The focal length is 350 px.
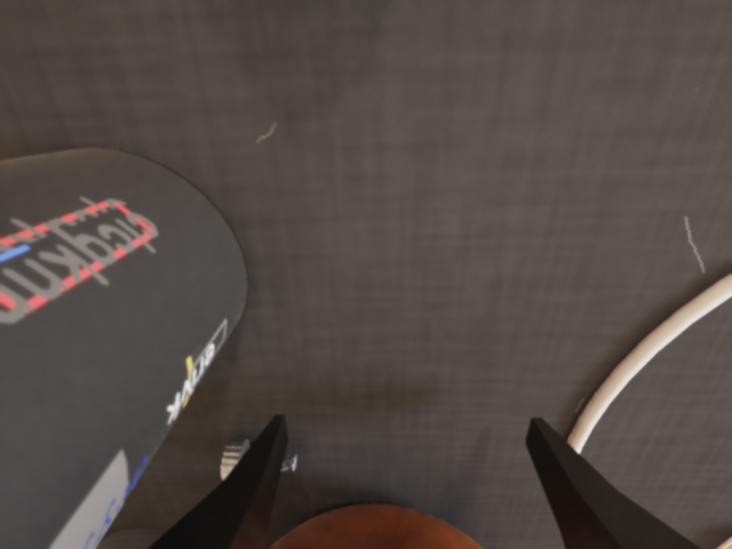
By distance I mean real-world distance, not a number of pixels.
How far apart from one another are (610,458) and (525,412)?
0.151ft

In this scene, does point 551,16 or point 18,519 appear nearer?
point 18,519

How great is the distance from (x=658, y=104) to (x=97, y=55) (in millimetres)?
134

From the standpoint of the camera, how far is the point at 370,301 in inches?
4.31

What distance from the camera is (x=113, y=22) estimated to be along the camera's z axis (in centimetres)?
7.8

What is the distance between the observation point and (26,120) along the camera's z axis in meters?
0.088

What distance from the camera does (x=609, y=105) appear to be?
0.274ft

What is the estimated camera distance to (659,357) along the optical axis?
0.117 m

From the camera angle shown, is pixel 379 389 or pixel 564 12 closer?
pixel 564 12

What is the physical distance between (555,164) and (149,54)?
4.05 inches

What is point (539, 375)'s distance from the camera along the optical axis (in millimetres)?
121

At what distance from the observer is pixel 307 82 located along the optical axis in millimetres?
83

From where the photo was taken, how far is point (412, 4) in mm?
76

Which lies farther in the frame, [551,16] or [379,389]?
[379,389]

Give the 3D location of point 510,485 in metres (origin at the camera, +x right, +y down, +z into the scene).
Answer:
(0.062, 0.091, 0.149)

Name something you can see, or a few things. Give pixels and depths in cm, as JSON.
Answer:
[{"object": "bolt", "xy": [239, 448], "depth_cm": 13.0}]

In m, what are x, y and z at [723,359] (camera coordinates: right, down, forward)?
(0.120, 0.029, 0.116)

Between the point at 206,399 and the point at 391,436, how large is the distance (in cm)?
7.3
